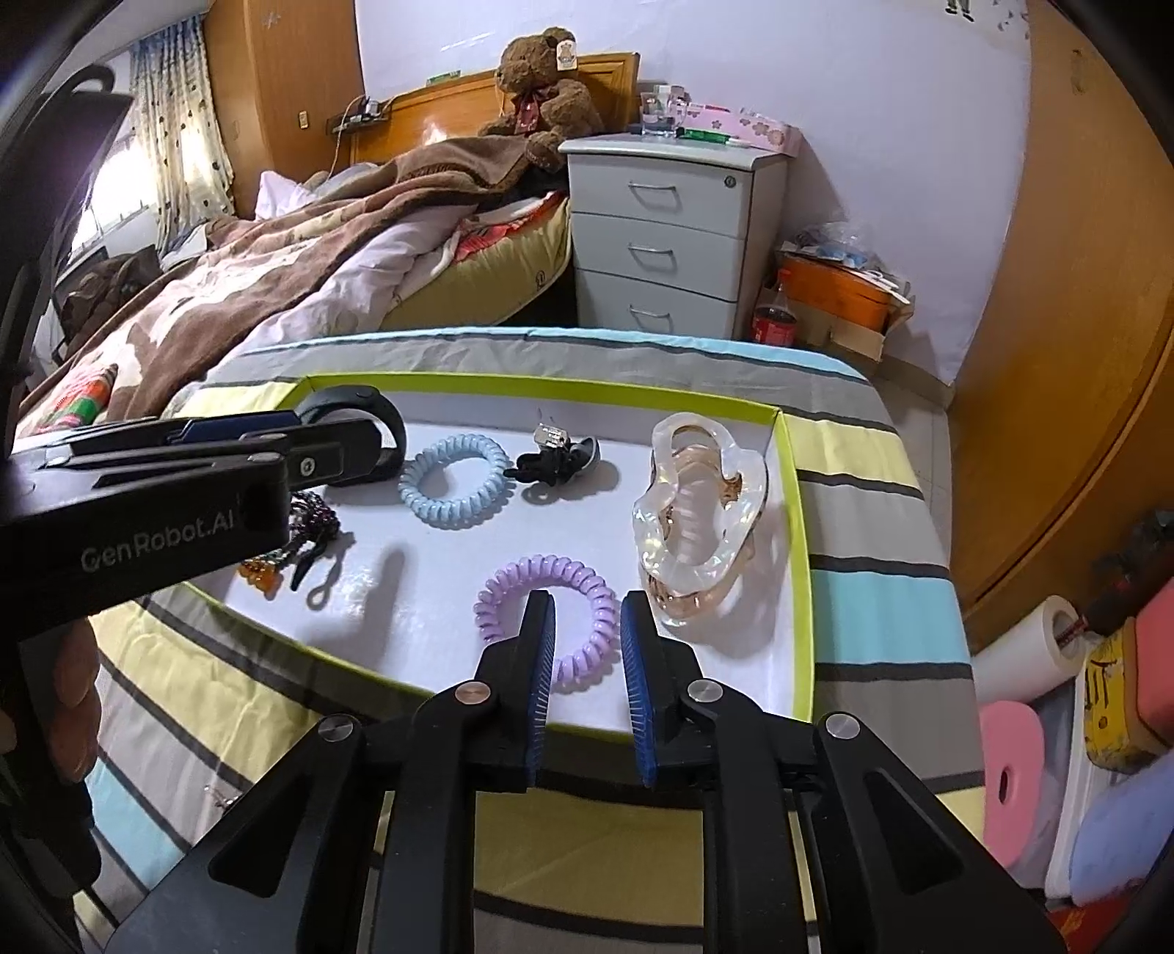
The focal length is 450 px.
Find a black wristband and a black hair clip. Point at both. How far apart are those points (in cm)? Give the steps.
Black wristband: at (395, 422), depth ≈ 19.9 cm
Black hair clip: at (558, 457), depth ≈ 20.3 cm
Difference across the image ≈ 7.9 cm
Depth difference = 20.3 - 19.9 = 0.4 cm
Distance = √(difference across the image² + depth difference²) = √(7.9² + 0.4²) = 7.9 cm
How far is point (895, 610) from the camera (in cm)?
16.0
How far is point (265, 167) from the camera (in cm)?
120.4
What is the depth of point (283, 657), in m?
0.157
